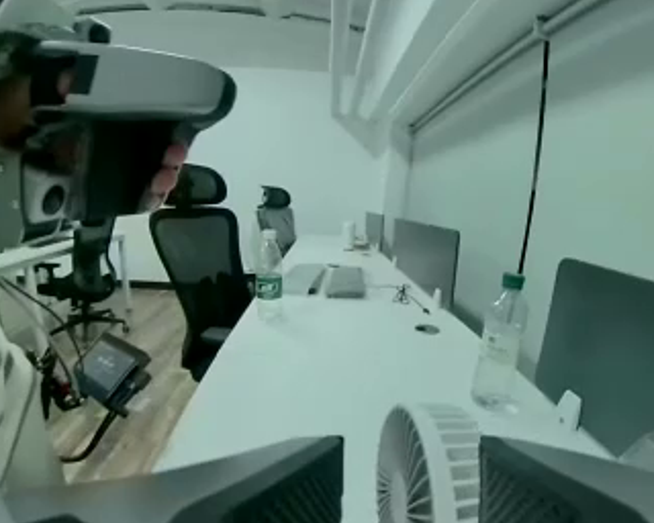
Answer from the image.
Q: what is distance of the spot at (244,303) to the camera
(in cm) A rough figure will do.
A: about 146 cm
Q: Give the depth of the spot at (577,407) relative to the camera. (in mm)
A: about 318 mm
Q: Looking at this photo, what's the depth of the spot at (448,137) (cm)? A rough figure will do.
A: about 171 cm
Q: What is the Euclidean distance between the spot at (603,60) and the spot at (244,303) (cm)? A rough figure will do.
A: about 161 cm
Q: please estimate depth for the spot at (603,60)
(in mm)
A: about 532 mm
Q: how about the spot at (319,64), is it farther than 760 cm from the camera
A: no
